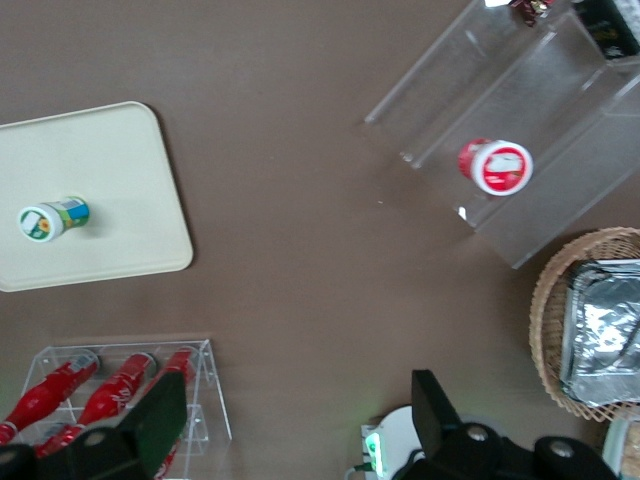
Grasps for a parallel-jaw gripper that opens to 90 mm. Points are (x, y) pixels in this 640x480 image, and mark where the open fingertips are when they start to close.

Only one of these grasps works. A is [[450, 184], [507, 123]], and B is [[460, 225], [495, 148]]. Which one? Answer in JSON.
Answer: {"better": "A", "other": "finger_hits_object"}

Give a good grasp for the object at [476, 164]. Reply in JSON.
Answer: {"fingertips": [[478, 198], [509, 132]]}

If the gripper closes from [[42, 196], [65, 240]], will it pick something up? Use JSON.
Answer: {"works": true}

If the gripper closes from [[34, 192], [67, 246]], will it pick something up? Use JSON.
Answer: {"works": true}

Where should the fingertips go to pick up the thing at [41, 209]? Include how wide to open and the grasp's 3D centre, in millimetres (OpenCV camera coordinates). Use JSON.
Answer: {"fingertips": [[39, 195], [64, 243]], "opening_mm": 76, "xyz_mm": [-407, -31, 569]}

